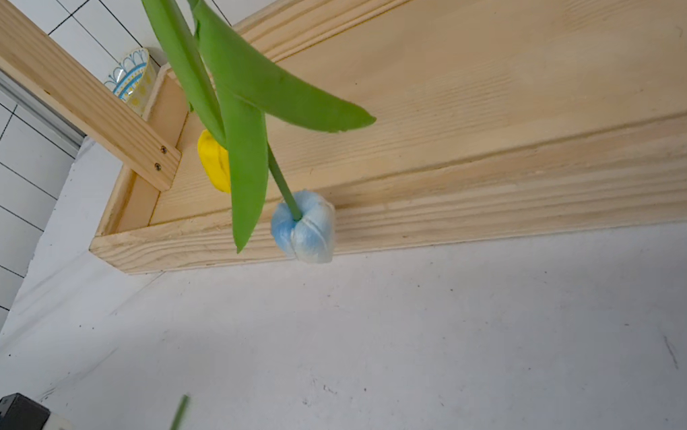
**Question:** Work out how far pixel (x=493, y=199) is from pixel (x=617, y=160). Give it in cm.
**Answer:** ~5.3 cm

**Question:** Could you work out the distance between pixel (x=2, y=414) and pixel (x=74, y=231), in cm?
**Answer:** ~43.3 cm

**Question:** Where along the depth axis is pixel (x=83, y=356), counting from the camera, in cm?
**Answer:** ~43.1 cm

